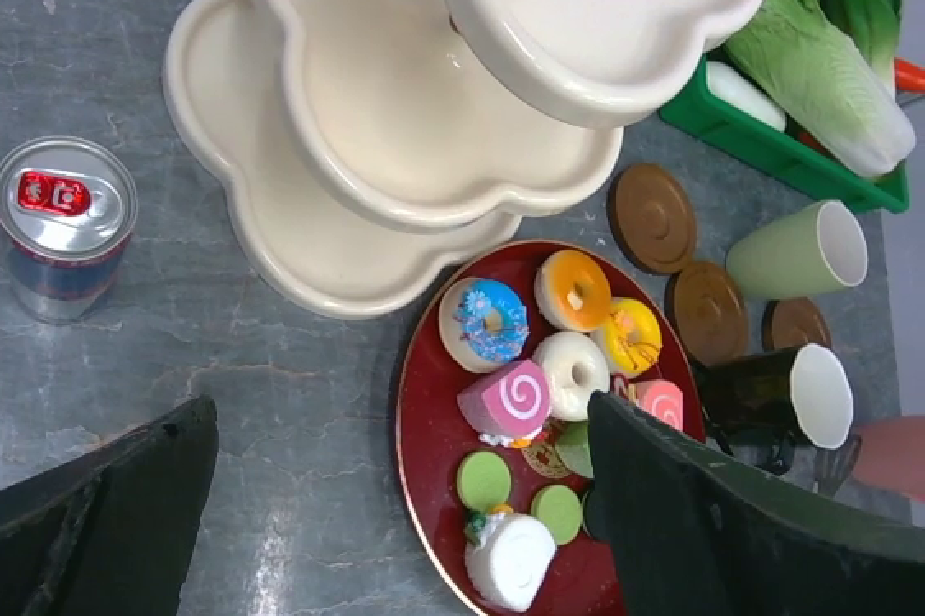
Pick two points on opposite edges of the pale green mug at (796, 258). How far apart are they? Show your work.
Physical span ≈ 7.8 cm
Opposite edges: (787, 215), (805, 296)
Apparent span = √((805 - 787)² + (296 - 215)²) = 83 px
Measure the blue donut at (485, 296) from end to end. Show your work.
Physical span ≈ 6.2 cm
Opposite edges: (463, 291), (521, 350)
Apparent span = √((521 - 463)² + (350 - 291)²) = 83 px
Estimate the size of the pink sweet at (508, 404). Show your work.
Physical span ≈ 6.4 cm
Opposite edges: (470, 424), (548, 385)
Apparent span = √((548 - 470)² + (424 - 385)²) = 87 px
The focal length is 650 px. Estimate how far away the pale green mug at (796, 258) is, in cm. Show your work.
Depth = focal length · physical span / apparent span = 650 · 7.8 / 83 = 61.1 cm
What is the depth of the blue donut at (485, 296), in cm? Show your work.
Depth = focal length · physical span / apparent span = 650 · 6.2 / 83 = 48.6 cm
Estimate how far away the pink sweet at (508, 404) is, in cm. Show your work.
Depth = focal length · physical span / apparent span = 650 · 6.4 / 87 = 47.8 cm
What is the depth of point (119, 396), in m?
0.368
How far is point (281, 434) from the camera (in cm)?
40.9
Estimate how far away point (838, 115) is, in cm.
63.3
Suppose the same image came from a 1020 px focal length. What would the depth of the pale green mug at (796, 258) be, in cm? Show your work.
Depth = focal length · physical span / apparent span = 1020 · 7.8 / 83 = 95.9 cm
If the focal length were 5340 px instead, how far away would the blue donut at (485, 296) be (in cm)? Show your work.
Depth = focal length · physical span / apparent span = 5340 · 6.2 / 83 = 398.9 cm
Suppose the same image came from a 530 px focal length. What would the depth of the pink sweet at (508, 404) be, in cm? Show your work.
Depth = focal length · physical span / apparent span = 530 · 6.4 / 87 = 39.0 cm
